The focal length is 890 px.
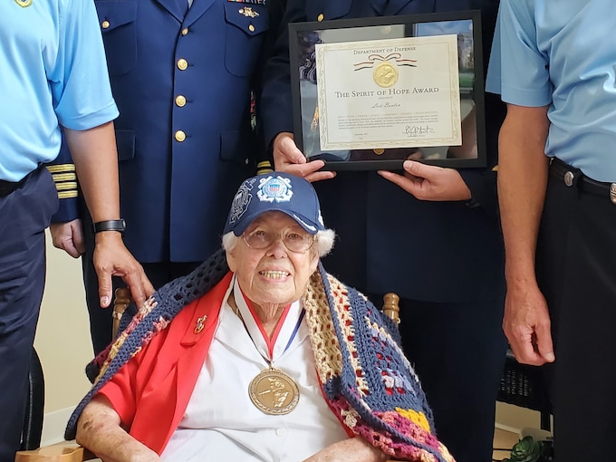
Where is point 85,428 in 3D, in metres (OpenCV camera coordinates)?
(-0.44, 0.39, 1.78)

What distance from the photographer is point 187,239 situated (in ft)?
6.95

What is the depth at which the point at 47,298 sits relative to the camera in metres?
3.40

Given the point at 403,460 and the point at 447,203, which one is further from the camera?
the point at 447,203

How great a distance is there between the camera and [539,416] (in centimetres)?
349

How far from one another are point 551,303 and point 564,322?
70 millimetres

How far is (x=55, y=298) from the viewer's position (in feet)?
11.2

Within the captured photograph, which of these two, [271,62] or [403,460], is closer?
[403,460]

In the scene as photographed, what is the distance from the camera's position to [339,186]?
205 centimetres

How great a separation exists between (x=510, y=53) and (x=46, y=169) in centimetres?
100

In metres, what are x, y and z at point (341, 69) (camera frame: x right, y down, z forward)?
(0.07, -0.35, 1.90)

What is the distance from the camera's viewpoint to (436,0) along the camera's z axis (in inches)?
76.1

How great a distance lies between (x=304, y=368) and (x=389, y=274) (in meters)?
0.32

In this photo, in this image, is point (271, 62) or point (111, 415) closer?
point (111, 415)

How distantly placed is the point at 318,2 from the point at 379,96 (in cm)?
30

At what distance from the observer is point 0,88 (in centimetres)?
170

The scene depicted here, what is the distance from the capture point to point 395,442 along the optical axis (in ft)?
5.52

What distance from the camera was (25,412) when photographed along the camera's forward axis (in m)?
2.14

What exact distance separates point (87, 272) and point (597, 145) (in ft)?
4.02

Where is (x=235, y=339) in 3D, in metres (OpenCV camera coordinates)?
(-0.15, 0.22, 1.84)

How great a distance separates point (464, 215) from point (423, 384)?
0.43 meters
